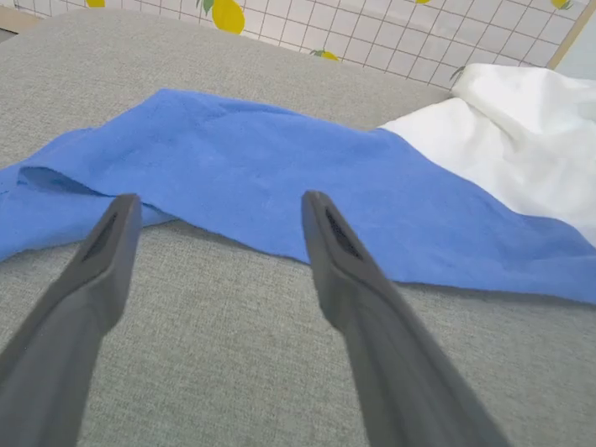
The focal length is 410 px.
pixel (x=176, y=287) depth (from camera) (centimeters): 19.2
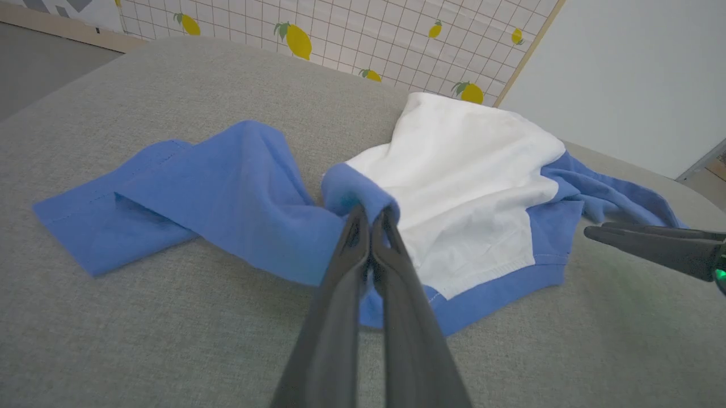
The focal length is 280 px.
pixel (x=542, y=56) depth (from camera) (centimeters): 98.9
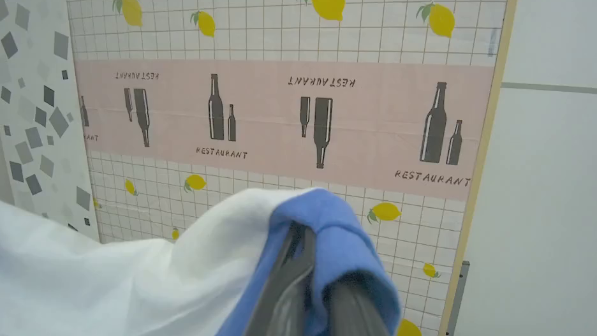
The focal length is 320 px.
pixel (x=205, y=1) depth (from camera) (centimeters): 86.8
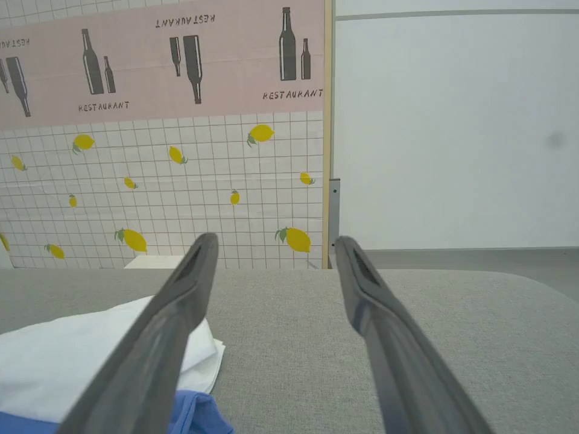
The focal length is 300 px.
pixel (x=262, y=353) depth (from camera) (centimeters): 31.3
